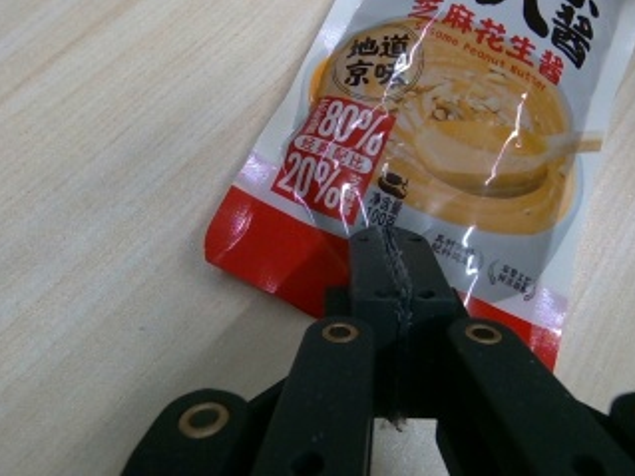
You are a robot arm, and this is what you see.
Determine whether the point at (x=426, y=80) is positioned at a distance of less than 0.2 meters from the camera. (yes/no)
yes
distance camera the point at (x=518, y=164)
11 centimeters
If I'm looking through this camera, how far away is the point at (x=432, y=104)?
11 centimeters
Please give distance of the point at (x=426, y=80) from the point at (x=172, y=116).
7 centimeters
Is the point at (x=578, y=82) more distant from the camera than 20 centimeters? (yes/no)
no
